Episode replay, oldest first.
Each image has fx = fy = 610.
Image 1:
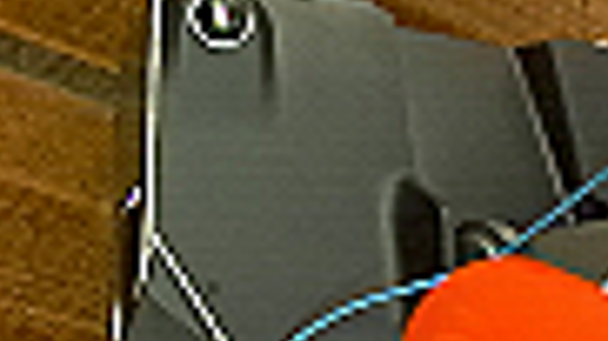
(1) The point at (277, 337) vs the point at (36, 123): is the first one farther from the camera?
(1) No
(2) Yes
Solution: 1
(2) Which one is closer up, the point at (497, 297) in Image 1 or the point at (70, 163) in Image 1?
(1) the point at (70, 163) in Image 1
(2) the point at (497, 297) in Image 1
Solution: 2
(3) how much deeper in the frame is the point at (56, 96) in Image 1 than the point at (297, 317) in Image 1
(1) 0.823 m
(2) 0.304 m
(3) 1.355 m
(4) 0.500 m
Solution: 2
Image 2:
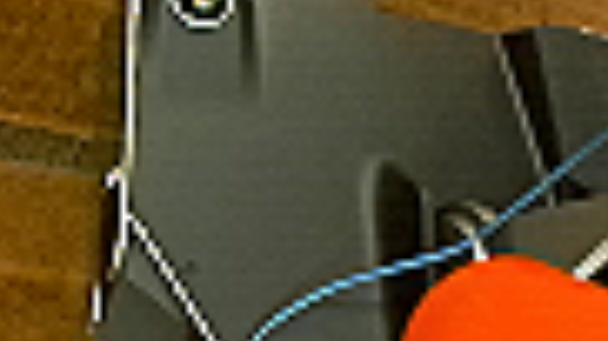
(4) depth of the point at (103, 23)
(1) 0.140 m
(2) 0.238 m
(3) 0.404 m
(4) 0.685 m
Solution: 4
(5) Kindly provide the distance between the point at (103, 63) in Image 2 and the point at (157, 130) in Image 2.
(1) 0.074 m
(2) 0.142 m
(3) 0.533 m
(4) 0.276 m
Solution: 4
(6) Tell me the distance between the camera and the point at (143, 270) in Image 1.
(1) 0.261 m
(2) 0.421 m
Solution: 2
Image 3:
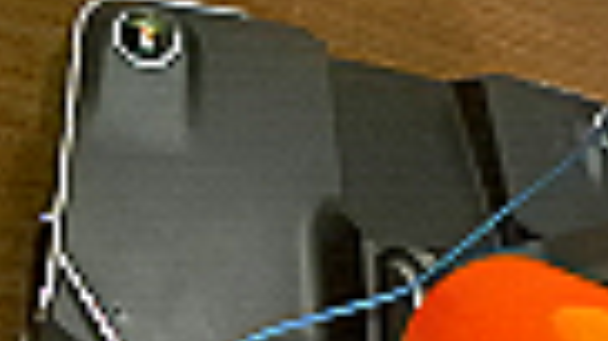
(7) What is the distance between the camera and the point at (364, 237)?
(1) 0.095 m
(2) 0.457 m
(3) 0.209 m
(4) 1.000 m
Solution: 2
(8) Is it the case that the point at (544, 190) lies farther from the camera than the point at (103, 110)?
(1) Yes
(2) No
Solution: 1
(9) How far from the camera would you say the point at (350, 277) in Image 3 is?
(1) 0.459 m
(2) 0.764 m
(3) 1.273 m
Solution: 1
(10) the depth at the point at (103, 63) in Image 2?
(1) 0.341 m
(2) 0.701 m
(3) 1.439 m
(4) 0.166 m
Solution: 2
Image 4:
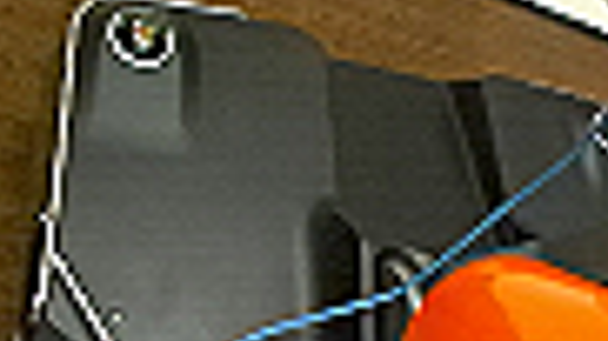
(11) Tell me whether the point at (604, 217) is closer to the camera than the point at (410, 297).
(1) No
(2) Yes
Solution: 1
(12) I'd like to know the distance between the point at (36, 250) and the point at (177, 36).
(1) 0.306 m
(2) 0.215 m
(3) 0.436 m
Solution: 2
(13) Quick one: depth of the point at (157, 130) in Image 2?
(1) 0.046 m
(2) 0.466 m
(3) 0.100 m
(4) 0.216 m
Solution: 2
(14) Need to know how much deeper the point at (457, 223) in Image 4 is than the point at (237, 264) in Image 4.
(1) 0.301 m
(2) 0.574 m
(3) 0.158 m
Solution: 3
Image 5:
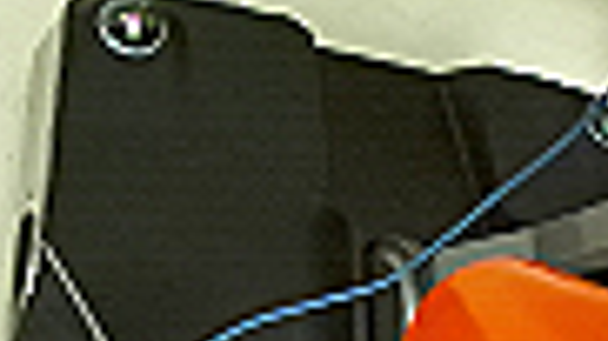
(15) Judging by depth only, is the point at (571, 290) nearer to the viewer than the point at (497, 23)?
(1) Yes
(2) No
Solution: 1
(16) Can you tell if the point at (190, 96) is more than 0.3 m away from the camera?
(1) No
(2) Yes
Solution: 2
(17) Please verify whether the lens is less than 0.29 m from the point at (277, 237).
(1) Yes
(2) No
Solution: 2
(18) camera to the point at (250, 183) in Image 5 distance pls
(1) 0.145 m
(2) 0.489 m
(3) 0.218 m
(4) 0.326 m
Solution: 2
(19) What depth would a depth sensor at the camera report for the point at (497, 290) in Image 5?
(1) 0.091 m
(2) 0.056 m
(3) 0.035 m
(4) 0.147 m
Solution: 4
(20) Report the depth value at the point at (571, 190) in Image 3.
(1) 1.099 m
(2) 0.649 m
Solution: 2
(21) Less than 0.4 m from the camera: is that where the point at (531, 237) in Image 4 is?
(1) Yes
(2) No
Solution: 2
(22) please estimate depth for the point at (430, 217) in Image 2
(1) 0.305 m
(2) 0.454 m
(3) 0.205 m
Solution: 2
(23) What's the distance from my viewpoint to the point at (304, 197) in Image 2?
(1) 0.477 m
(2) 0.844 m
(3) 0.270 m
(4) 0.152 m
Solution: 1
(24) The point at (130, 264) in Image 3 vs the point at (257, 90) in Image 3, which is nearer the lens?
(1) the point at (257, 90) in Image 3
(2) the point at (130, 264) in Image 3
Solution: 2
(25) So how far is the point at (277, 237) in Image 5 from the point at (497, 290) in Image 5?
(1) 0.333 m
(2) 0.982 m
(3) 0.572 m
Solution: 1
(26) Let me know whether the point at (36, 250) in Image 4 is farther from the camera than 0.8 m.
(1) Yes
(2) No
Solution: 2
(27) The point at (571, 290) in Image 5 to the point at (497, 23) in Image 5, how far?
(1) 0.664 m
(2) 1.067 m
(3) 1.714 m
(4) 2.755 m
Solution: 2
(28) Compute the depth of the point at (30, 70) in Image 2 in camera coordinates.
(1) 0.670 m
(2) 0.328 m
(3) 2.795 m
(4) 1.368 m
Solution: 1
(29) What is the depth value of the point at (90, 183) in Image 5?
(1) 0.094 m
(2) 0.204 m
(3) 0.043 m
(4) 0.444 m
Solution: 4
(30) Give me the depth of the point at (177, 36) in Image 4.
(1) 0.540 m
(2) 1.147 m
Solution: 1
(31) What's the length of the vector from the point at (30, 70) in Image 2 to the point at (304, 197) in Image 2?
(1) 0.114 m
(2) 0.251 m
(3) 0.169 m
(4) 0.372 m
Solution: 4
